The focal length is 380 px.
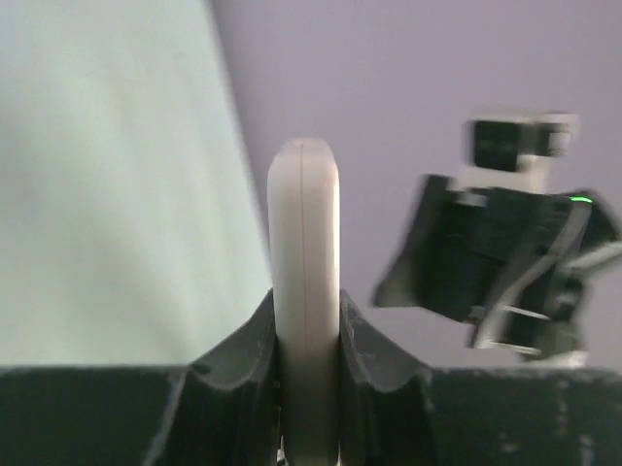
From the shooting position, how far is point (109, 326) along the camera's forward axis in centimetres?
32.7

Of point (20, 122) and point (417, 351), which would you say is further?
point (417, 351)

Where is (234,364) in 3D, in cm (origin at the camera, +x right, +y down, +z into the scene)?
(-1.7, 2.7, 7.9)

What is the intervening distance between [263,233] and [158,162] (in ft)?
1.104

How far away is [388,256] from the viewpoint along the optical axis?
0.782 m

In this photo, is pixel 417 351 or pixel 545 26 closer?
pixel 545 26

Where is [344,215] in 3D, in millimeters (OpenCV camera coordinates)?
(62, -44, 784)

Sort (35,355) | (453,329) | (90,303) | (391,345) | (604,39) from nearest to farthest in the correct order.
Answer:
1. (391,345)
2. (35,355)
3. (90,303)
4. (604,39)
5. (453,329)

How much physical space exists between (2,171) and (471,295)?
33.4cm

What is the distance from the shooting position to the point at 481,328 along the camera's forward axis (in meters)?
0.223

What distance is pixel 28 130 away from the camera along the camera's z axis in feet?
0.937

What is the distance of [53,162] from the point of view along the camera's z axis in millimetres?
302

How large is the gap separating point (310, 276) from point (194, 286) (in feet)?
1.343

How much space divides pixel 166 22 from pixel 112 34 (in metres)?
0.146

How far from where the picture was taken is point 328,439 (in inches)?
4.23

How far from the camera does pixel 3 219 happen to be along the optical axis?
0.254m

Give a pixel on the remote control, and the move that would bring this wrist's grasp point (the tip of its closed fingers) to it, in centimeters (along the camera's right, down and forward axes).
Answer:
[305, 252], offset (0.0, -1.3, -5.4)

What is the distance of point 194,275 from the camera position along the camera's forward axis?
0.479 meters
